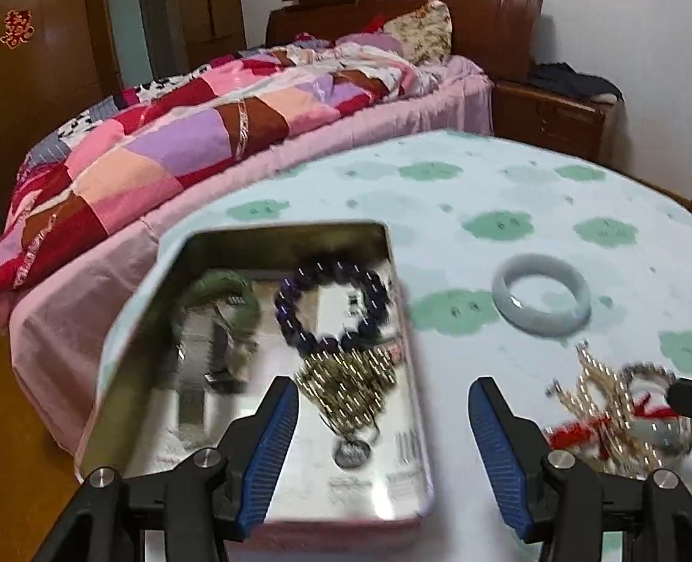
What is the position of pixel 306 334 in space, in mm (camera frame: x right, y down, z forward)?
(-24, 32, 225)

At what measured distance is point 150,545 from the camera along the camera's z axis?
131 mm

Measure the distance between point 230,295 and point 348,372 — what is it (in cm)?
11.8

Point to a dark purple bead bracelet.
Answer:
[338, 304]

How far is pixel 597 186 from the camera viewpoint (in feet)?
1.121

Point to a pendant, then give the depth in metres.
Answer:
[344,395], 0.191 metres

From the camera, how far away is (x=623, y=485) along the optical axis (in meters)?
0.058

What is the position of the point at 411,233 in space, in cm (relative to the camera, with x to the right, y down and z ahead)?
(5.6, -4.1, 31.8)

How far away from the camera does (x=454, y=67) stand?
1.443 meters

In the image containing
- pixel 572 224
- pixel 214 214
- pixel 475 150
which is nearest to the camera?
pixel 572 224

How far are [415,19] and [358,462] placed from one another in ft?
6.321

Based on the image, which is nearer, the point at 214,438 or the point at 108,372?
the point at 214,438

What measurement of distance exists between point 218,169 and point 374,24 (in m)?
1.432

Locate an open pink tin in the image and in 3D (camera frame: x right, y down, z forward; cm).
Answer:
[286,229], at (-4.2, -3.7, 26.3)

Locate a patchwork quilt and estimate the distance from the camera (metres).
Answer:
(182,136), 0.808 metres

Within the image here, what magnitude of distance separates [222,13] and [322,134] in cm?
281.2

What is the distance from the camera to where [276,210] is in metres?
0.364

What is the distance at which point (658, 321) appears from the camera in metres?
0.202

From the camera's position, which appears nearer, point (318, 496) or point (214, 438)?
point (318, 496)

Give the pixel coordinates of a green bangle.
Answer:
(222,295)

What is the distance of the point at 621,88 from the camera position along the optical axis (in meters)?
1.247

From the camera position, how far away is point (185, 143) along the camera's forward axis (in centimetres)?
80.0

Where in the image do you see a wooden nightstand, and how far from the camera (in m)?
(555, 117), 1.274 m
